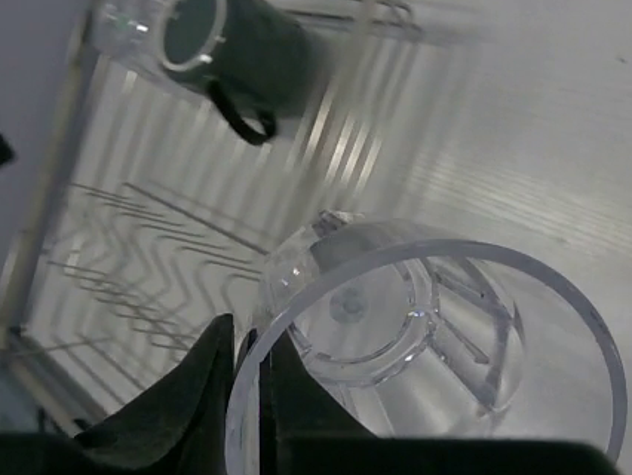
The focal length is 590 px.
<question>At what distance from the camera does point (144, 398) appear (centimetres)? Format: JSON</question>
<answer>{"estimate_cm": 9}</answer>
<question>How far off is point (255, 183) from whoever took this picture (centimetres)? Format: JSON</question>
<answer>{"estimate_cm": 52}</answer>
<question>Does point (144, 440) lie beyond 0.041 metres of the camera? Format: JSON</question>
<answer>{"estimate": true}</answer>
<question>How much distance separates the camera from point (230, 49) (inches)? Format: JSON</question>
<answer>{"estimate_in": 16}</answer>
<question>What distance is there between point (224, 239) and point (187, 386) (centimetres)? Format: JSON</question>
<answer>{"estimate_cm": 44}</answer>
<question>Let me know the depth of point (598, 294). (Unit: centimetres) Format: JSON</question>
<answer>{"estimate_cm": 35}</answer>
